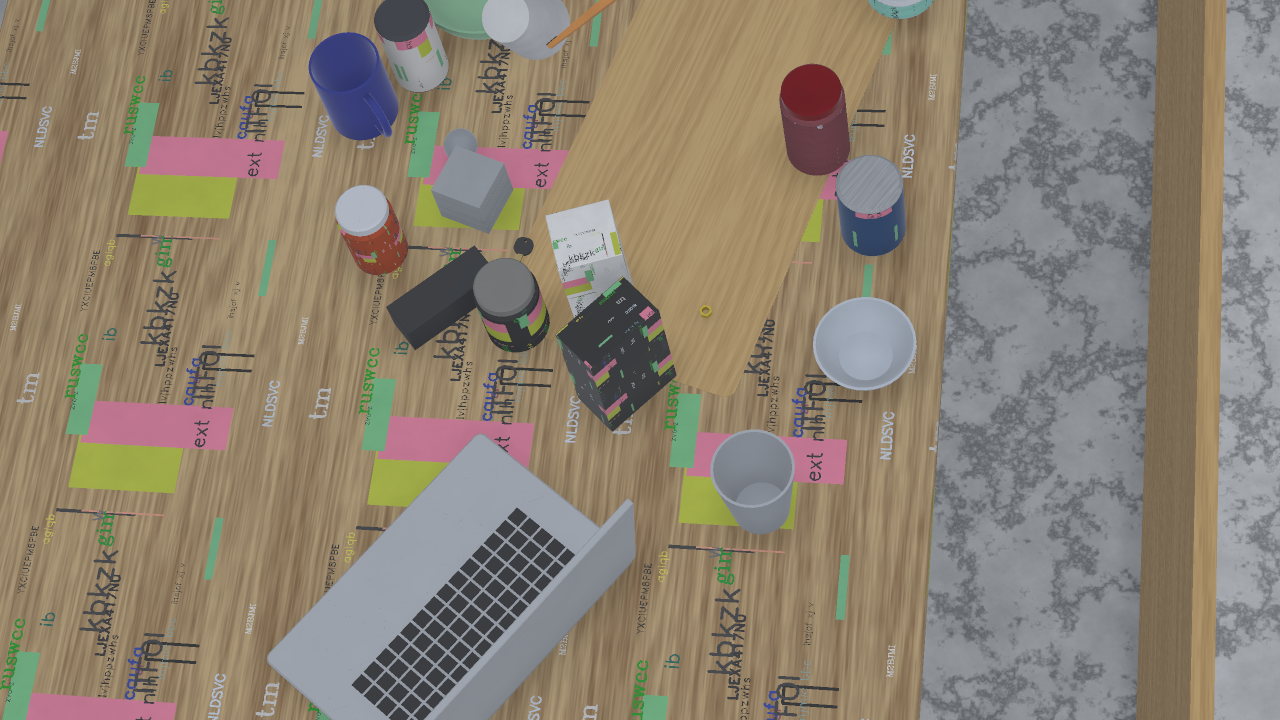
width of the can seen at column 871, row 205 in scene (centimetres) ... 7
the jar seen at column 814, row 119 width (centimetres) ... 7
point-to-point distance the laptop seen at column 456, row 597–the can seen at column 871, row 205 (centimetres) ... 62
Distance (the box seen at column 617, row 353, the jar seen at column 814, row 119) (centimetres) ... 36
